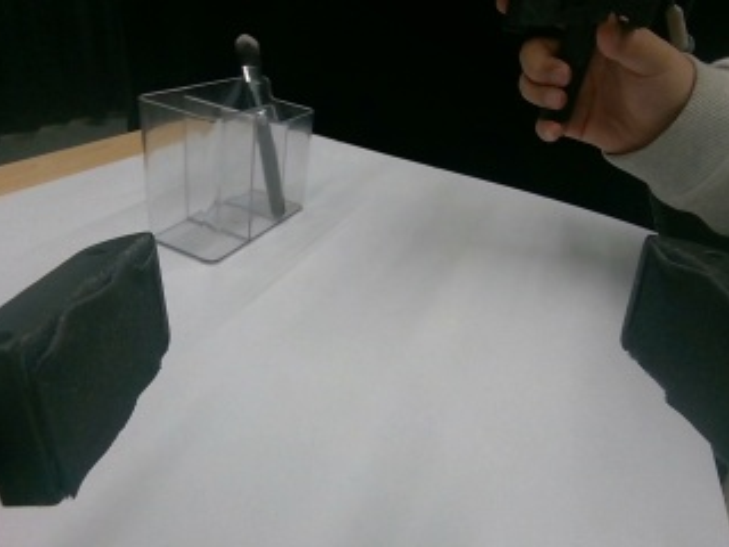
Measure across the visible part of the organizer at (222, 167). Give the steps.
True size ≈ 11.7 cm
Edges: (182, 86), (267, 229)
Size in the image = √((267 − 182)² + (229 − 86)²) = 166 px
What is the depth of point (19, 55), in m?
2.224
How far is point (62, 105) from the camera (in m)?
2.485
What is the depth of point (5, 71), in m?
2.199
